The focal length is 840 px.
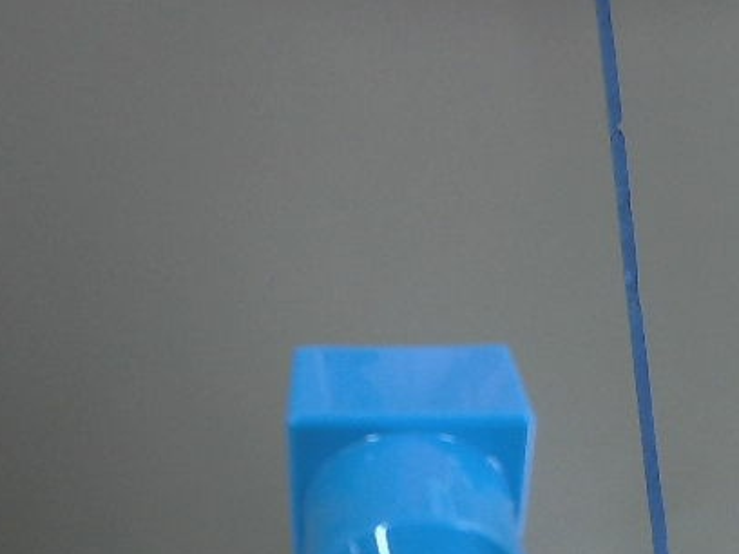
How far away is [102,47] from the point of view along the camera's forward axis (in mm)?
358

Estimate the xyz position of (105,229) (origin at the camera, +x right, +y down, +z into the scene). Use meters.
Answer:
(-0.114, -0.021, 0.360)

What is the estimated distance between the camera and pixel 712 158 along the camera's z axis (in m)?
0.497

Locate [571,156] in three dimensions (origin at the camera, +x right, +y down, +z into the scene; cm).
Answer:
(10.8, -6.4, 45.7)

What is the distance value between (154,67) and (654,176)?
27.9cm

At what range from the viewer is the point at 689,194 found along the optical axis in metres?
0.490

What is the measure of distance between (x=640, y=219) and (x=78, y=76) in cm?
30.4

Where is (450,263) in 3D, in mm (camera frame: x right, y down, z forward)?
(41, -7, 428)

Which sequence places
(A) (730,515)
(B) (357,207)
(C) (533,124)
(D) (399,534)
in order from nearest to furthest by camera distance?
(D) (399,534) < (B) (357,207) < (C) (533,124) < (A) (730,515)

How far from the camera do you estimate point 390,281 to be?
0.415 m

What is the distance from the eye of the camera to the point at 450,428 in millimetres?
131

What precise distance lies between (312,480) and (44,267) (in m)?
0.254

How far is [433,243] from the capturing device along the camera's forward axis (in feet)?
1.394

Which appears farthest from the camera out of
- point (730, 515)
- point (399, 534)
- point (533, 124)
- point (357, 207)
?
point (730, 515)

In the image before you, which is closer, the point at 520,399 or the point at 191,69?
the point at 520,399

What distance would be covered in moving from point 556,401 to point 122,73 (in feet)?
0.904

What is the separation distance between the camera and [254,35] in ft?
1.263

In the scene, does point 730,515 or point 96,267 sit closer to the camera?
point 96,267

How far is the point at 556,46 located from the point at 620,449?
0.733ft

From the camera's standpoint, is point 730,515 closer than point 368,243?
No

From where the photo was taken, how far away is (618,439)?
47.4cm

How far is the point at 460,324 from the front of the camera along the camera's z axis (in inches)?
17.01

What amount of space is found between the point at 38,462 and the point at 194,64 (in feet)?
0.610
